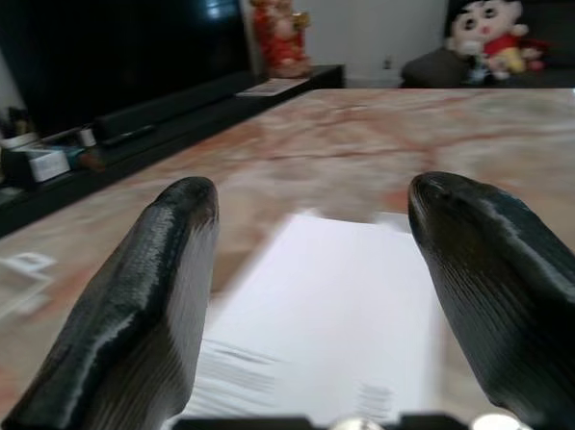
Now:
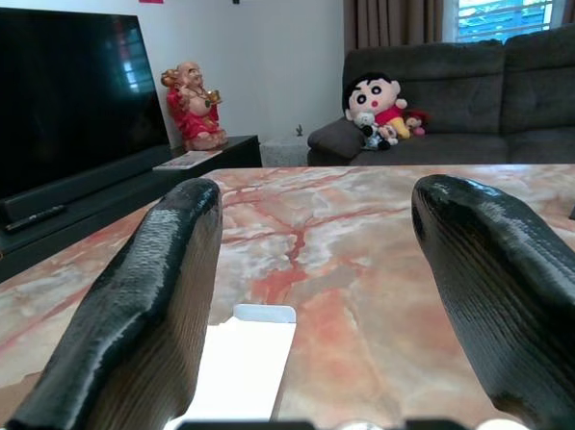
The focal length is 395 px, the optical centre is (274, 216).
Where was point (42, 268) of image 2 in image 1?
[156, 171]
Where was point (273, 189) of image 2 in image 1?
[386, 109]
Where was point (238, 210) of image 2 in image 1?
[350, 127]
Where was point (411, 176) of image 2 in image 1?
[557, 98]
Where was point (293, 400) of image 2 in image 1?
hidden
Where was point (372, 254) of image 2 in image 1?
[522, 175]
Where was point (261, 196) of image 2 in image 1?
[373, 115]
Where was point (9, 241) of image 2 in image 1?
[109, 155]
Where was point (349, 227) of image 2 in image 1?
[489, 148]
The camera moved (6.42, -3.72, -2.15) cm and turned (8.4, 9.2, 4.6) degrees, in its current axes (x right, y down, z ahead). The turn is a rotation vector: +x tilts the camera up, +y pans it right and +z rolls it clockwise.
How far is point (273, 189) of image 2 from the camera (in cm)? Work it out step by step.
Same point in image 1: (386, 109)
Lens distortion: small
Corrected for the turn = (386, 109) rotated by (-8.4, -9.2, -4.6) degrees = (312, 166)
Disparity in x = 312 - 273 = 39 px
Pixels from centre = 312 - 274 = 38 px
Depth = (focal length * move right - pixels from centre * move ahead) / disparity = (395 * 6.42 - 38 * (-2.15)) / 39 = (2535.9 - (-81.7)) / 39 = 2617.6 / 39 = 67.1 cm
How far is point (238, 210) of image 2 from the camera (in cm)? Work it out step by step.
Same point in image 1: (350, 127)
Lens distortion: small
Corrected for the turn = (350, 127) rotated by (-8.4, -9.2, -4.6) degrees = (280, 184)
Disparity in x = 280 - 238 = 42 px
Pixels from centre = 280 - 274 = 6 px
Depth = (focal length * move right - pixels from centre * move ahead) / disparity = (395 * 6.42 - 6 * (-2.15)) / 42 = (2535.9 - (-12.9)) / 42 = 2548.8 / 42 = 60.7 cm
